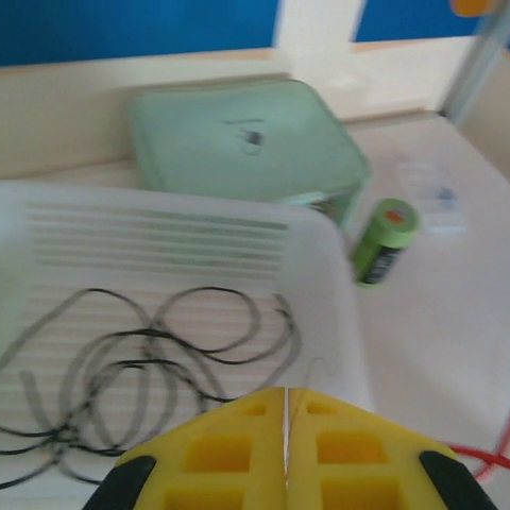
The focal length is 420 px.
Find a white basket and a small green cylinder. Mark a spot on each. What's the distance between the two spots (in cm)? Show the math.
White basket: pixel (23, 244), depth ≈ 41.0 cm
Small green cylinder: pixel (392, 227), depth ≈ 42.4 cm
Gap across the image ≈ 36.8 cm
Depth gap = 42.4 - 41.0 = 1.4 cm
Distance = sqrt(gap across the image^2 + depth gap^2) = sqrt(36.8^2 + 1.4^2) = 36.8 cm
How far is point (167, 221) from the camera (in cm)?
40.9
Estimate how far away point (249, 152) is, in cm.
48.3
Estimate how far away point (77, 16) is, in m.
0.429
